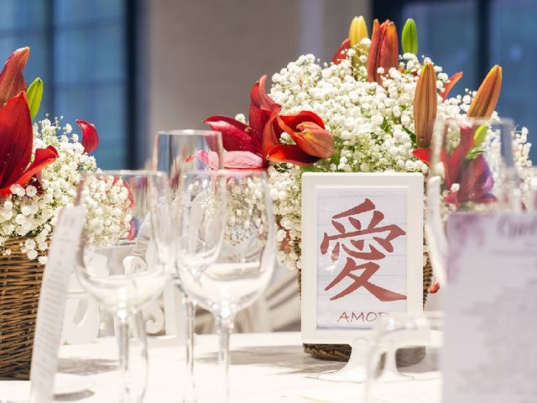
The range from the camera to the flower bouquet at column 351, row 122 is 1.70 m.
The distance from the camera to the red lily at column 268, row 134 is 1.73 m.
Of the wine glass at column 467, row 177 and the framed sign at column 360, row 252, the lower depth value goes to the wine glass.
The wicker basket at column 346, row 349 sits 1.74 m from the camera.
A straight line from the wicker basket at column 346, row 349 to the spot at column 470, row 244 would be 0.54 m long.
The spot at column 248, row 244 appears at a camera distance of 1.37 m.
